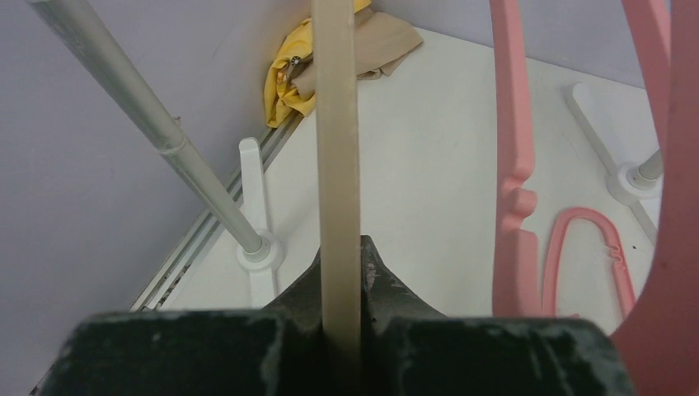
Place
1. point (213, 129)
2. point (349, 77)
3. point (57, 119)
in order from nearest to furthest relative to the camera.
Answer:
point (349, 77) < point (57, 119) < point (213, 129)

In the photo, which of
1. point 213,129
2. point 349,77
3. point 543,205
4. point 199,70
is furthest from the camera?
point 213,129

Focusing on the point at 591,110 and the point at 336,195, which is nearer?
the point at 336,195

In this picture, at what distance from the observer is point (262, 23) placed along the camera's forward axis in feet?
1.77

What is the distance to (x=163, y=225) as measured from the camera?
0.51 meters

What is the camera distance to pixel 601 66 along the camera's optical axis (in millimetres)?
592

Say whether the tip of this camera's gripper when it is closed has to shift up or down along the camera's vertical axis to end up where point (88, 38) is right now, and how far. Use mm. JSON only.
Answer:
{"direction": "up", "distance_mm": 98}

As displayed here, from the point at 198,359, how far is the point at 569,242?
0.53 metres

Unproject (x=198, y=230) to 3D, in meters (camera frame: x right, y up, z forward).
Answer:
(-0.243, -0.049, 0.550)

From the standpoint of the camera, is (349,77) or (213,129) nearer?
(349,77)

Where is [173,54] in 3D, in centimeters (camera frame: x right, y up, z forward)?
(-21.6, 17.2, 42.0)

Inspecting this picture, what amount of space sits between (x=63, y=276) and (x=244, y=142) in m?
0.28

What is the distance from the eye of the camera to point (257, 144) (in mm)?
544

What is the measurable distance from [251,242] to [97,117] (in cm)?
20.7

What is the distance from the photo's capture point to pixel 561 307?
432mm

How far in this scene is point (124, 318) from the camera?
3.4 cm

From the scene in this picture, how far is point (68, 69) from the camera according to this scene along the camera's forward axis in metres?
0.33

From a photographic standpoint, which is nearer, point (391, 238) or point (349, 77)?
point (349, 77)

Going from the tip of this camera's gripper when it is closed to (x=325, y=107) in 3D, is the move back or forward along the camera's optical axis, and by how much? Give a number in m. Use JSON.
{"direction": "back", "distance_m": 0.084}

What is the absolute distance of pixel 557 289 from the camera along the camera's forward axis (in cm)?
44.3

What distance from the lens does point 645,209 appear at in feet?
1.53

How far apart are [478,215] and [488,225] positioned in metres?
0.02

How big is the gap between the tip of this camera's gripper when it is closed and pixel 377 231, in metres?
0.35

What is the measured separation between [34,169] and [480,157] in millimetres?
537

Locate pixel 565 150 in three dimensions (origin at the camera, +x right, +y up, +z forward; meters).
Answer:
(0.320, 0.074, 0.539)

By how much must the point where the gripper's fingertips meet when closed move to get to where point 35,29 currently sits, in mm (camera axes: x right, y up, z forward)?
(-264, 160, 145)

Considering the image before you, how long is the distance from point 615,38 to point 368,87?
39.3 centimetres
